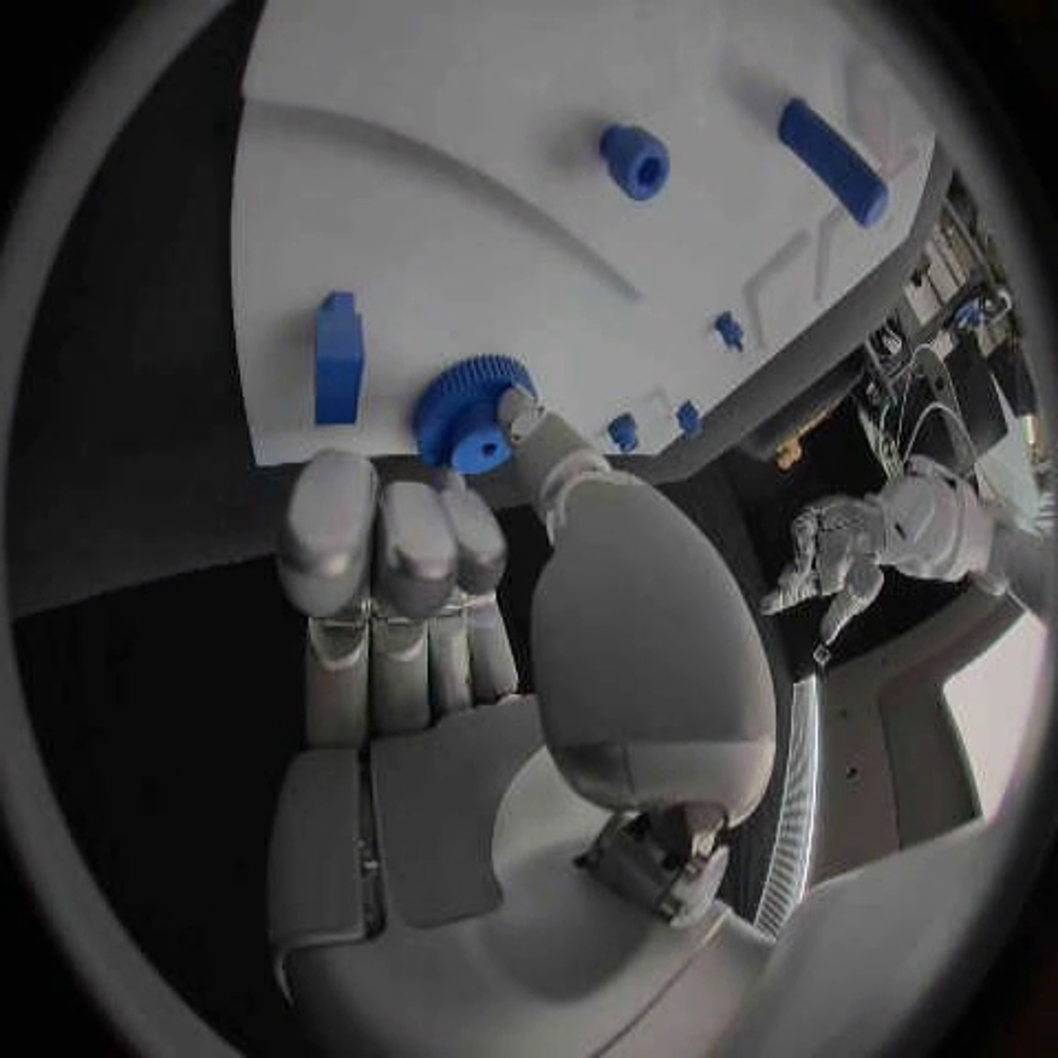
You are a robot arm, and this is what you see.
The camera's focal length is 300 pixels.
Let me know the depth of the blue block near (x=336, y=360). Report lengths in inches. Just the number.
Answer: 2.3
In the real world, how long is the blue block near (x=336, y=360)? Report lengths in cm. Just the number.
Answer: 3.1
